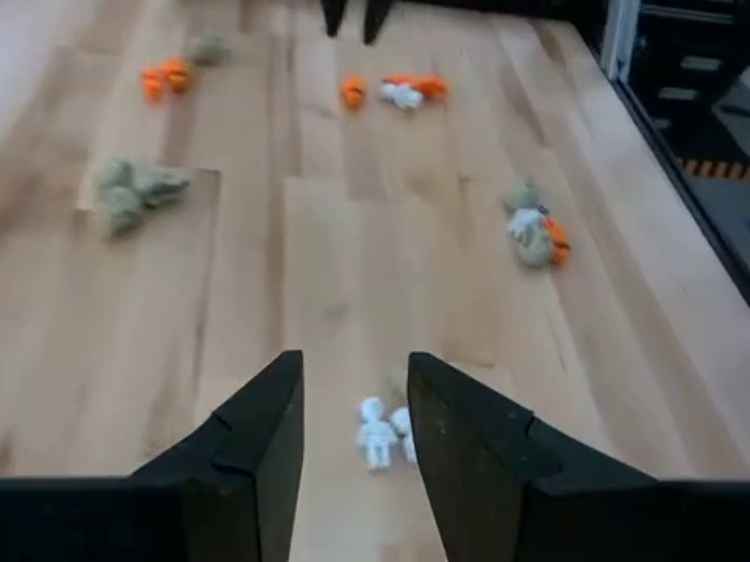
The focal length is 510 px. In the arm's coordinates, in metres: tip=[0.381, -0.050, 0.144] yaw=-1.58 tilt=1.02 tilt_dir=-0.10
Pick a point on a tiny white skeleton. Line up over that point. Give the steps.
Tiny white skeleton: pixel (375, 437)
Going straight down, the gripper lands at: (289, 531)
Error right in the picture ≈ 0.040 m
Error up in the picture ≈ 0.041 m
Picture right, in the arm's axes = (cos(yaw), sin(yaw)) = (cos(-1.58), sin(-1.58)) = (-0.009, -1.000)
Picture up, in the arm's axes = (-sin(yaw), cos(yaw)) = (1.000, -0.009)
Move = error right * picture right + error up * picture up = 0.040 * (-0.009, -1.000) + 0.041 * (1.000, -0.009) = (0.041, -0.040) m
Goal = tip + move = (0.381, -0.050) + (0.041, -0.040) = (0.422, -0.090) m
Length of the move = sqrt(0.041^2 + (-0.040)^2) = 0.057 m
Already lined up (within 0.02 m)? 0.057 >= 0.02, so no
